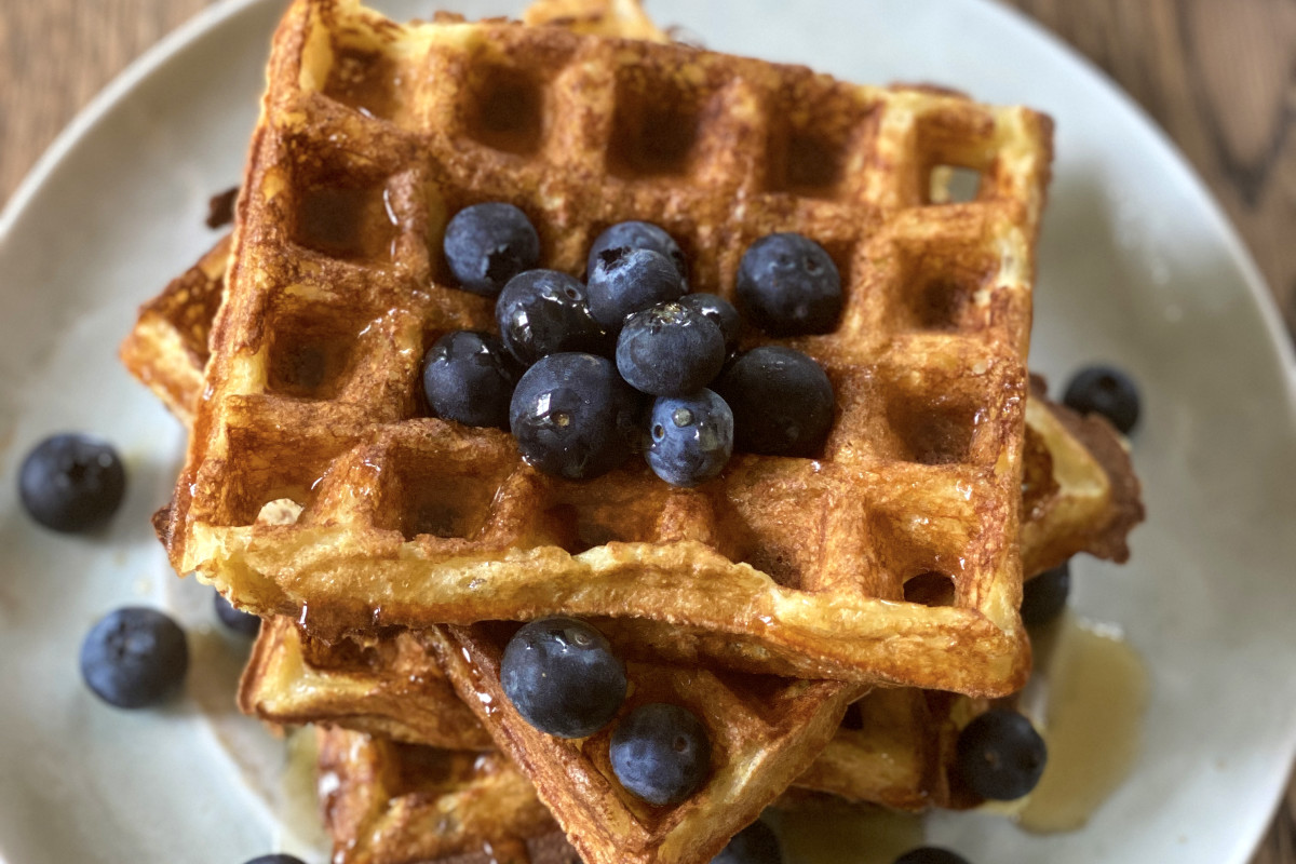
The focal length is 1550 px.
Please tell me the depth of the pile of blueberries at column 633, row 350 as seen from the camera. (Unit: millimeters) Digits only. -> 194
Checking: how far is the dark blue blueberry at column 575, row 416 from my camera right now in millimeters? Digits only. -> 196
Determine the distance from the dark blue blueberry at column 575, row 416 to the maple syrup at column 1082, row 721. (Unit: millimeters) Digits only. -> 124
